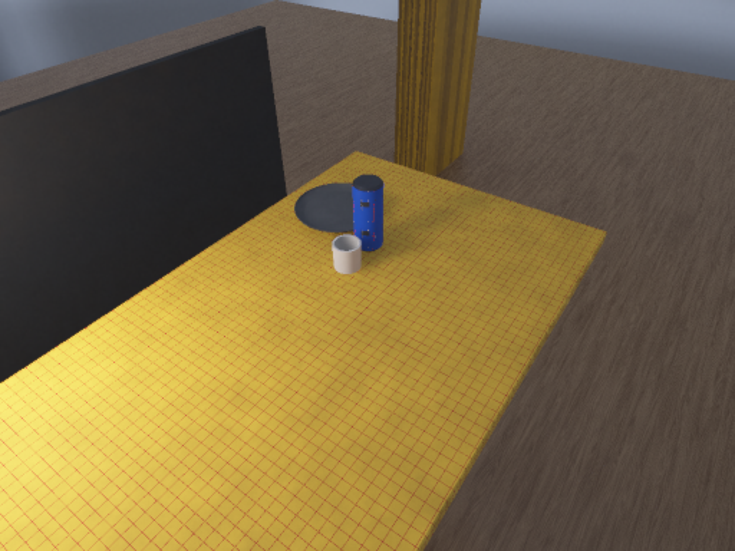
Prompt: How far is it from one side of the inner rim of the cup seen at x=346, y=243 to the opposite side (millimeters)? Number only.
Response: 43

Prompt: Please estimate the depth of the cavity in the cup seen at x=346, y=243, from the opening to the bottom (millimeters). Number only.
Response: 46

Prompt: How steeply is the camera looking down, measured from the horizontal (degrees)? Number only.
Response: 41

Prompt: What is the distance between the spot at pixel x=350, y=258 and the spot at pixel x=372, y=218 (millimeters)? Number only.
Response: 81

